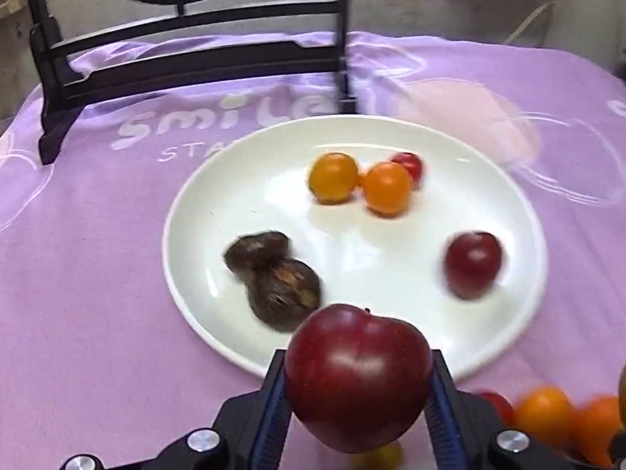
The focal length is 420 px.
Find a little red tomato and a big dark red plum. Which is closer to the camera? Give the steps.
Little red tomato: at (408, 164), depth ≈ 31.9 cm
Big dark red plum: at (358, 377), depth ≈ 9.3 cm
Compare the depths: 9.3 < 31.9
Closer: big dark red plum
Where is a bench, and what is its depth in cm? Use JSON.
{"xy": [22, 302], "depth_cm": 24.2}
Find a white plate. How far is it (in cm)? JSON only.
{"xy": [240, 193], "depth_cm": 31.5}
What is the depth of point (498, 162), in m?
0.366
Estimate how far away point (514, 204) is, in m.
0.296
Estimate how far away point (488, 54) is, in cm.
51.5
